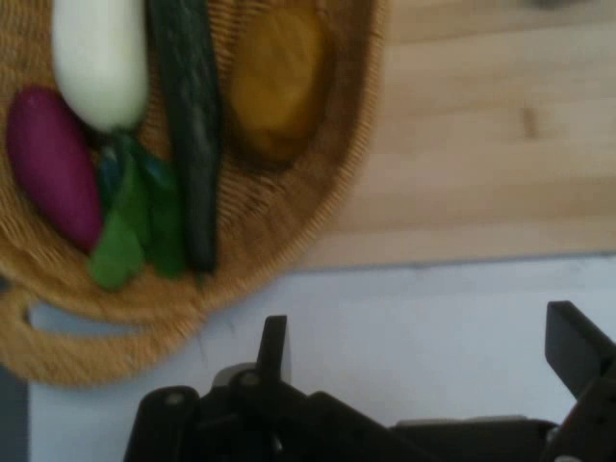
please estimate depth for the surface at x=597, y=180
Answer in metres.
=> 0.353 metres.
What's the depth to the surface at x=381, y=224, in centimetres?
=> Maybe 36.5 centimetres.
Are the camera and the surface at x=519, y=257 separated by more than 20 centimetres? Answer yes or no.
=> yes
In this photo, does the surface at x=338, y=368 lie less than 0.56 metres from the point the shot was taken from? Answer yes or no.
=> yes
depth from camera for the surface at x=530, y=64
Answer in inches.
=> It's 14.4 inches away.
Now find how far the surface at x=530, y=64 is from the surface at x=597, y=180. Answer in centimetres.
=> Somewhere around 8.3 centimetres.
